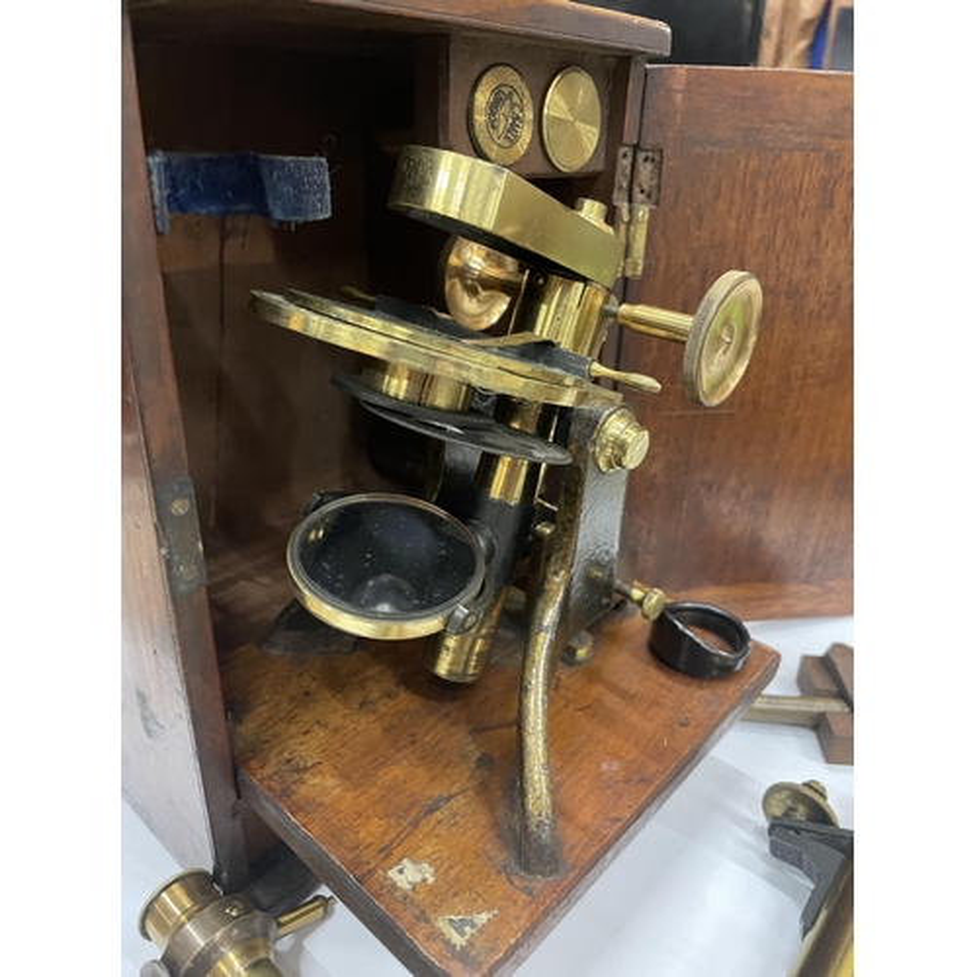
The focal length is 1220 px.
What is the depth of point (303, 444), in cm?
54.2
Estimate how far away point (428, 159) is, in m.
0.35
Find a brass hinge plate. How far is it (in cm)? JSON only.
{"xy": [636, 202], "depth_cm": 45.7}
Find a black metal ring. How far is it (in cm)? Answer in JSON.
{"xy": [692, 645], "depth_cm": 45.1}
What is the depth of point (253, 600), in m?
0.49
